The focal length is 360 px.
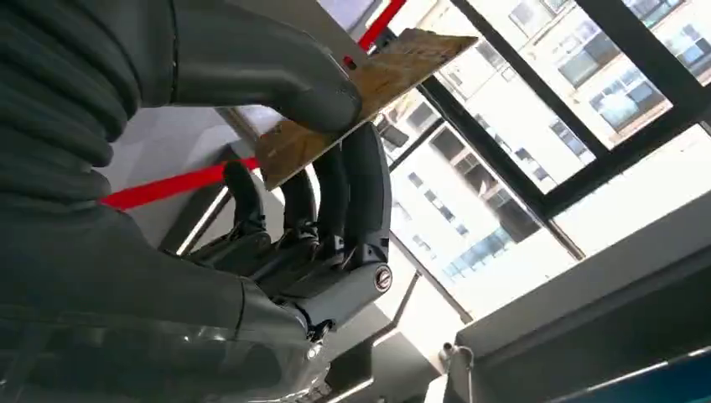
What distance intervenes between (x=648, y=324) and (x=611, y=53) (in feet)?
6.866

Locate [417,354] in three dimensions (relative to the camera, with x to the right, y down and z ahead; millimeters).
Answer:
(553, 1346, 3241)

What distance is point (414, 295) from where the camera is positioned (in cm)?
359.3

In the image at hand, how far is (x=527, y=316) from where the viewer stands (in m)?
3.156

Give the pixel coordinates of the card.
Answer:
(365, 90)

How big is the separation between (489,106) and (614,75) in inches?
37.75

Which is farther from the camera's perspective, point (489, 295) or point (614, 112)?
point (489, 295)

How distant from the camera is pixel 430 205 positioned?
12.293 ft

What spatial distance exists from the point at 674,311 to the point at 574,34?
2.224m

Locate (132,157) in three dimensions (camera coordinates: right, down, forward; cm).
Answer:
(-132.7, -27.8, 214.1)

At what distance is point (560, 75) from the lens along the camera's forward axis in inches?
118.03

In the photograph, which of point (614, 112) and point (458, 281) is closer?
point (614, 112)

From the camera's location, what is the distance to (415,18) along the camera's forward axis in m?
3.341

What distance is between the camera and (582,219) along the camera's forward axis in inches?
131.70

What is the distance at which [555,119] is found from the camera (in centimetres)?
308.3

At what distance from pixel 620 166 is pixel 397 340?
2.348m

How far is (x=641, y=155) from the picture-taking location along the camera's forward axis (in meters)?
2.795
